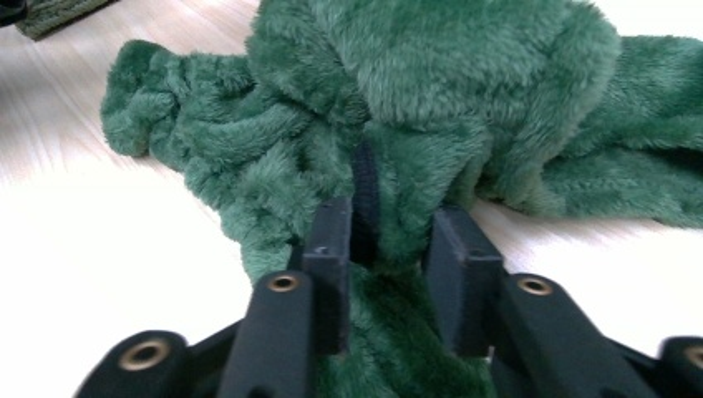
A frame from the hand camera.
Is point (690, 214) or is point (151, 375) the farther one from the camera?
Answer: Point (690, 214)
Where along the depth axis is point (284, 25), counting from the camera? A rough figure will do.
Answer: 0.12 m
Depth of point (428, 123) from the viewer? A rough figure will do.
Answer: 0.09 m
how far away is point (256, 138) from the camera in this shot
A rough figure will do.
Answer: 0.15 m
